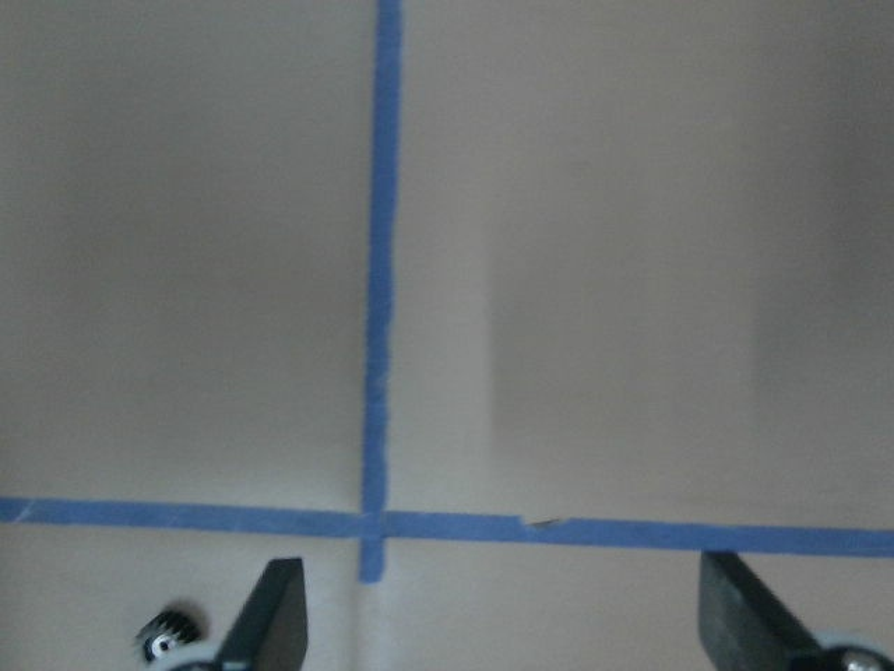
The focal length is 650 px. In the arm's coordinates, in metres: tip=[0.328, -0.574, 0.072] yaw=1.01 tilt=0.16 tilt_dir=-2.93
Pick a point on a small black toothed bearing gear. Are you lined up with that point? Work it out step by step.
Small black toothed bearing gear: pixel (169, 629)
Going straight down, the gripper lands at: (506, 500)
Offset right in the picture ≈ -0.131 m
Offset up in the picture ≈ -0.053 m
Picture right, in the arm's axes = (cos(yaw), sin(yaw)) = (cos(1.01), sin(1.01)) = (0.532, 0.847)
Picture up, in the arm's axes = (-sin(yaw), cos(yaw)) = (-0.847, 0.532)
Move = offset right × picture right + offset up × picture up = -0.131 × (0.532, 0.847) + (-0.053) × (-0.847, 0.532) = (-0.025, -0.139) m
Target = tip + move = (0.328, -0.574) + (-0.025, -0.139) = (0.303, -0.713) m
Distance to move = √((-0.025)² + (-0.139)²) = 0.141 m
Lined up (within 0.02 m)? 0.141 ≥ 0.02, so no
